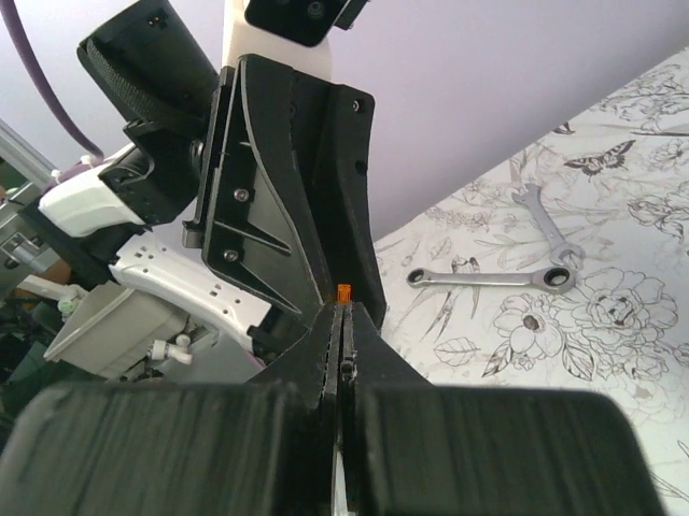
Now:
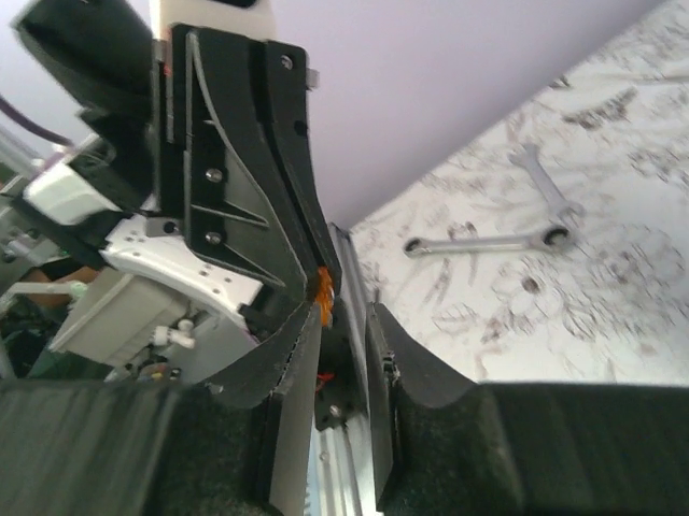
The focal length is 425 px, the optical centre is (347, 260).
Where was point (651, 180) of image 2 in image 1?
[649, 228]
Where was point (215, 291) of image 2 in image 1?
[224, 312]
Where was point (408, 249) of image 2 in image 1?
[411, 279]
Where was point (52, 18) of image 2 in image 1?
moved
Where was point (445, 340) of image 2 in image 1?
[445, 371]
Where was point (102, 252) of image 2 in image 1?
[111, 266]
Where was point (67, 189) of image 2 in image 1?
[89, 201]
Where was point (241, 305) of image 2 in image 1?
[250, 327]
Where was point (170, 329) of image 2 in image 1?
[168, 344]
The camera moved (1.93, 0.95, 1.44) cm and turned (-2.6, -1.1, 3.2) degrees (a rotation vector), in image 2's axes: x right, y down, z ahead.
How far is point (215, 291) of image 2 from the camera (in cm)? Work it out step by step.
Same point in image 1: (224, 312)
Lens distortion: small
Corrected for the turn = (224, 312) rotated by (2.6, 1.1, -3.2) degrees = (236, 299)
Shift in x = 236 - 215 = 21 px
Pixels from centre = 236 - 347 = -111 px
Depth = (focal length * move right - pixels from centre * move ahead) / shift = (425 * 1.93 - (-111) * 1.44) / 21 = (820.25 - (-159.84)) / 21 = 980.09 / 21 = 46.7 cm
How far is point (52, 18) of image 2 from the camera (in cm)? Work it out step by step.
Same point in image 1: it moved, so can't triangulate
Depth ≈ 21.6 cm
